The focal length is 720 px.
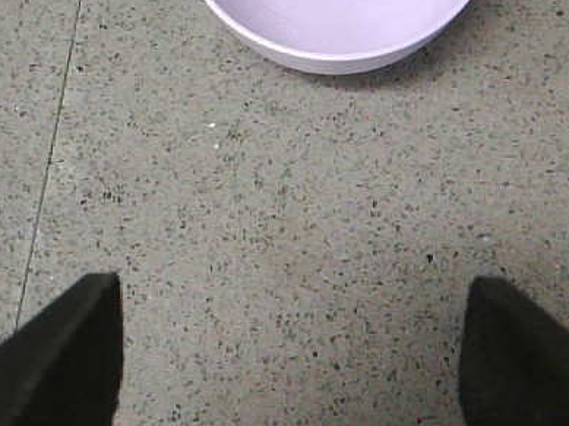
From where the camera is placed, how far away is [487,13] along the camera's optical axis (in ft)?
1.143

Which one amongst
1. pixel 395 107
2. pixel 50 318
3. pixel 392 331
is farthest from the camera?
pixel 395 107

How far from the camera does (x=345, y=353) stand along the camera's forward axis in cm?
31.2

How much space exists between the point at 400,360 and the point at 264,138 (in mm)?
115

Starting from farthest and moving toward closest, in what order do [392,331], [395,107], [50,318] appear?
[395,107] > [392,331] > [50,318]

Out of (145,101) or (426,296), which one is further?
(145,101)

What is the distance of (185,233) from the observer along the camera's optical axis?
0.327 meters

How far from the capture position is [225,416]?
308 millimetres

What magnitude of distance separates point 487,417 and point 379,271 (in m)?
0.210

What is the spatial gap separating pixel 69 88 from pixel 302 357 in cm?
16.8

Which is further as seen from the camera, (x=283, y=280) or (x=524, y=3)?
(x=524, y=3)

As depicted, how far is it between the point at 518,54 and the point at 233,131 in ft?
0.464

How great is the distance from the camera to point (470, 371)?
0.386 feet

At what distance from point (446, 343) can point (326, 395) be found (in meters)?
0.055

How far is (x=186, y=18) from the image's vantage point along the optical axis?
35.5cm

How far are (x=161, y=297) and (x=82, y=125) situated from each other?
0.300ft

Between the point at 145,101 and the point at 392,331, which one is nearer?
the point at 392,331

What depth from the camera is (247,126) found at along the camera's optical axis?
33.9cm

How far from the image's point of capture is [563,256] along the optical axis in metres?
0.318

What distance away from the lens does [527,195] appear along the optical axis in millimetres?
325

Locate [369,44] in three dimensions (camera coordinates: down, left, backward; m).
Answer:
(-0.078, -0.040, -0.333)

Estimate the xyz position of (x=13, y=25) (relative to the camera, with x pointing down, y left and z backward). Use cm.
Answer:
(-9.3, 13.5, -35.9)

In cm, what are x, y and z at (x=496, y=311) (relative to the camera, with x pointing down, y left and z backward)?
(1.4, -3.0, -10.5)
